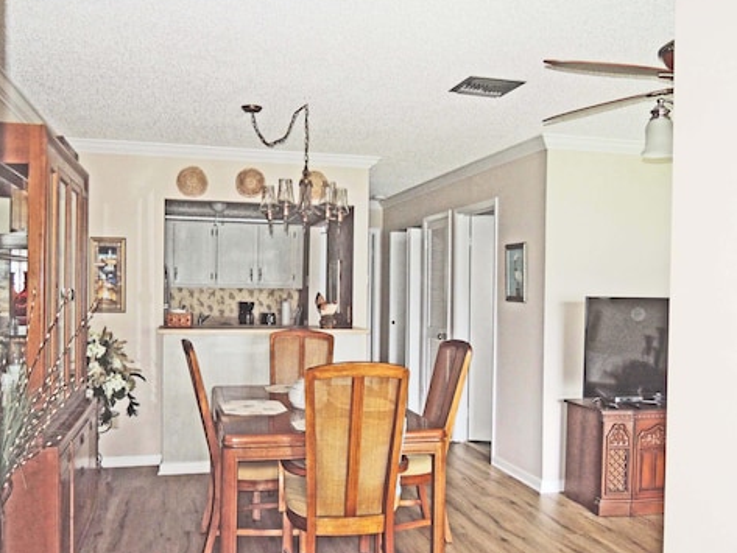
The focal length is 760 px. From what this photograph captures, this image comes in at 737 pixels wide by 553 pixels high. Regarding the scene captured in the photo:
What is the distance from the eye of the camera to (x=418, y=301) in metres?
7.73

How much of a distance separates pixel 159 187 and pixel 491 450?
334 centimetres

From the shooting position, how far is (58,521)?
305 centimetres

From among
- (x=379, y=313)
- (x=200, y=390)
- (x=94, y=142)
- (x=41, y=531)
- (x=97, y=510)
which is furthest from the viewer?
(x=379, y=313)

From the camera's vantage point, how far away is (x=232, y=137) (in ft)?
17.8

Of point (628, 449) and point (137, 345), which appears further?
point (137, 345)

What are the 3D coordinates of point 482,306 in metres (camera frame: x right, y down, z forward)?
(0.99, 0.26, 6.64)

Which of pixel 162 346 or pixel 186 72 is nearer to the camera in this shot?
pixel 186 72

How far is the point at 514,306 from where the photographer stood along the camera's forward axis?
5673mm

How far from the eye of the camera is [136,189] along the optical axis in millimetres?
5757

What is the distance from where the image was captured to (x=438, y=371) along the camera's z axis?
13.7 feet

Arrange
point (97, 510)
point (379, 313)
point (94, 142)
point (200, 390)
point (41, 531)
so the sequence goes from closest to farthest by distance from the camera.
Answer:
point (41, 531)
point (200, 390)
point (97, 510)
point (94, 142)
point (379, 313)

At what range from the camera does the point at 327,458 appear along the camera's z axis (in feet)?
10.1

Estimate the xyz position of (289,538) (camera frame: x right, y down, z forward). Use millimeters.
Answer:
(-372, 1224, 3513)

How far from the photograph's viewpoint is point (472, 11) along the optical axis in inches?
116

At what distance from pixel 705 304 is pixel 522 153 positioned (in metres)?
4.58

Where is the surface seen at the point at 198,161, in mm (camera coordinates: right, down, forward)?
(-1309, -887, 5880)

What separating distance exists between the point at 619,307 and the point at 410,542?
6.95ft

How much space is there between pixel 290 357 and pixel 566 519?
2.00m

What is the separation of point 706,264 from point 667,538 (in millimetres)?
424

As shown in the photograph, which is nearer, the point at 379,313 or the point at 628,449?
the point at 628,449

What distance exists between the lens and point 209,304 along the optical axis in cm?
799

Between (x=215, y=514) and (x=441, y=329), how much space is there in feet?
12.0
